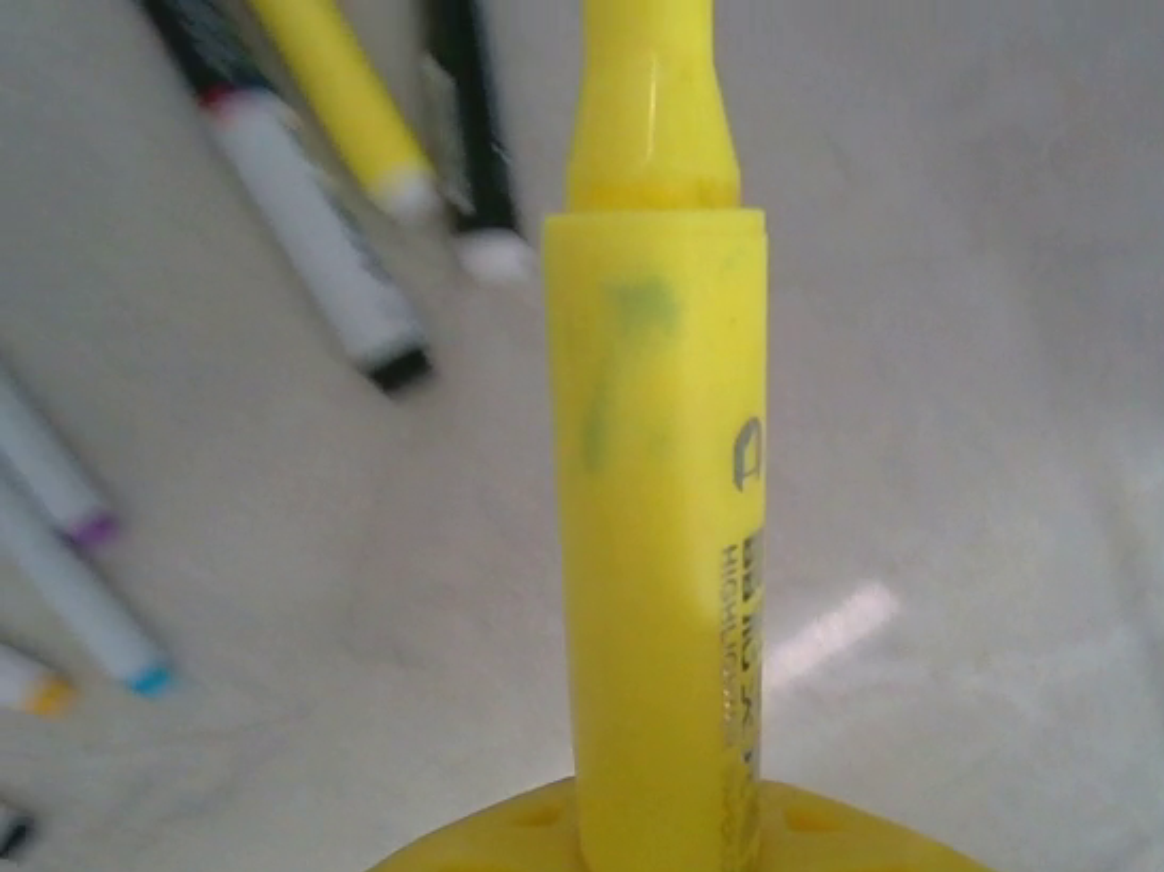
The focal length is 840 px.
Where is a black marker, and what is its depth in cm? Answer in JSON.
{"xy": [456, 69], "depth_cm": 17.8}
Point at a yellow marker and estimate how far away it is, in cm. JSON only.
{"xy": [409, 181], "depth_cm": 17.8}
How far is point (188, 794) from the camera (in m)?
0.188
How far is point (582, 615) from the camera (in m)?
0.061
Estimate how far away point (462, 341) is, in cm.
19.7
